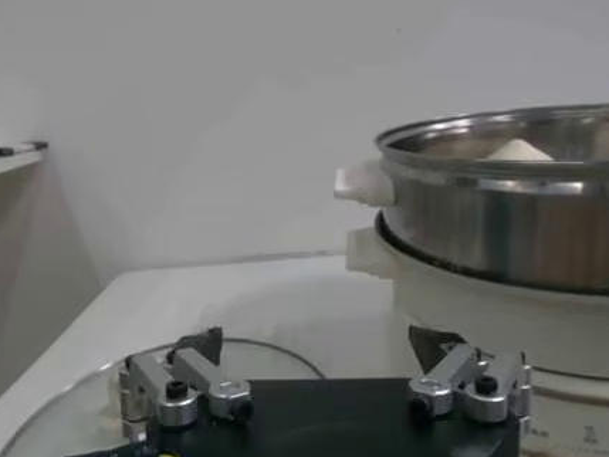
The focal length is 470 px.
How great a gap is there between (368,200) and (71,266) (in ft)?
1.983

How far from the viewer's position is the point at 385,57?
25.79 inches

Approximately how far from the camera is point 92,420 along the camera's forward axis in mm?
414

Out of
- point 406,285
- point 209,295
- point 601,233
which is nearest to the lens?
point 601,233

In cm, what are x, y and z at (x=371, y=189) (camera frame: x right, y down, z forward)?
(4.9, -2.9, 34.5)

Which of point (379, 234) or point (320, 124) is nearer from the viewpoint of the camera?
point (379, 234)

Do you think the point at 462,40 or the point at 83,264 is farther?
the point at 83,264

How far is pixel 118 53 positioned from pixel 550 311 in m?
0.636

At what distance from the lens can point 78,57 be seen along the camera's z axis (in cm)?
65.9

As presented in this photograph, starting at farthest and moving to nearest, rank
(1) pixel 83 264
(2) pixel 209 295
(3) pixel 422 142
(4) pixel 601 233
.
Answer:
(1) pixel 83 264 → (2) pixel 209 295 → (3) pixel 422 142 → (4) pixel 601 233

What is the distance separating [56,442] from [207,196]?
1.347 feet

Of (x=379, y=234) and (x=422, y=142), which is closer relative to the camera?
(x=379, y=234)

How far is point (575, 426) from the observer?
0.925 feet

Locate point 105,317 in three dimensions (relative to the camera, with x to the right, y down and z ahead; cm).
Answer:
(-26.4, 11.7, 61.0)

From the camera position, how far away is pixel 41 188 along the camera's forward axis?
2.360ft

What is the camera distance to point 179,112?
2.241 ft

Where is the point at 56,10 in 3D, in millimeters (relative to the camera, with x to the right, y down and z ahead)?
(-349, -305, 638)

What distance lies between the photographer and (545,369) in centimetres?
28.5

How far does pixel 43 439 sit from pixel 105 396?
0.064 metres

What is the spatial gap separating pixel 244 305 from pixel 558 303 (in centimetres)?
41.3

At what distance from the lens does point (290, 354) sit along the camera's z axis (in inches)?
19.11

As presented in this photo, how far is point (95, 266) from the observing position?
2.497ft
